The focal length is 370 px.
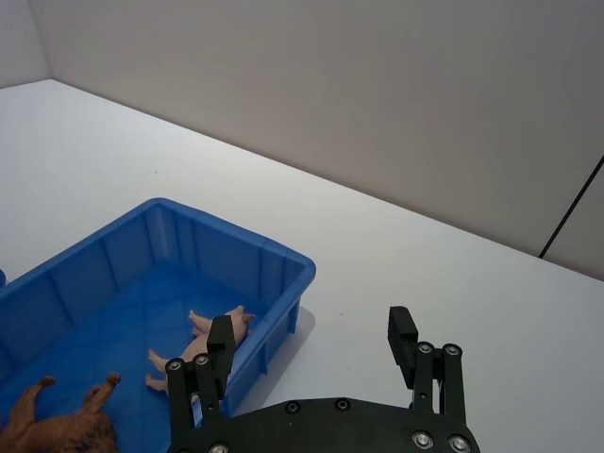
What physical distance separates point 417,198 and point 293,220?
17.9 cm

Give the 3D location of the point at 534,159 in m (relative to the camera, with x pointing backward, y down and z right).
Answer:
(-0.418, -0.076, 0.266)

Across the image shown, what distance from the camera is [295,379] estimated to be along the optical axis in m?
0.298

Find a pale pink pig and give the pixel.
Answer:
(203, 326)

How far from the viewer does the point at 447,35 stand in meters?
0.401

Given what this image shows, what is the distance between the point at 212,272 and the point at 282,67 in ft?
1.034

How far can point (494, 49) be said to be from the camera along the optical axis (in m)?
0.386

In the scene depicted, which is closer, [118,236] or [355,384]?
[355,384]

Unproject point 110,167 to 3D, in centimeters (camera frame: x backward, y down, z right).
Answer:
(-53.8, -8.7, -27.5)

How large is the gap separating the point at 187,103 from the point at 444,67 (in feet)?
1.404

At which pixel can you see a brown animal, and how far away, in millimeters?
(66,426), 223 millimeters

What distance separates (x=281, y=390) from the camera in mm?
291

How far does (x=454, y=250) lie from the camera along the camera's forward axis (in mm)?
455

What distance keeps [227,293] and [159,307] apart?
0.063 meters

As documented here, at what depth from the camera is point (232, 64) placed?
55.9cm

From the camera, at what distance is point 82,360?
0.292 m

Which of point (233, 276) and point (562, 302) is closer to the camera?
point (233, 276)

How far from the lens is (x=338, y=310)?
36.2cm

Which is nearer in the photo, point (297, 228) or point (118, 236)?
point (118, 236)
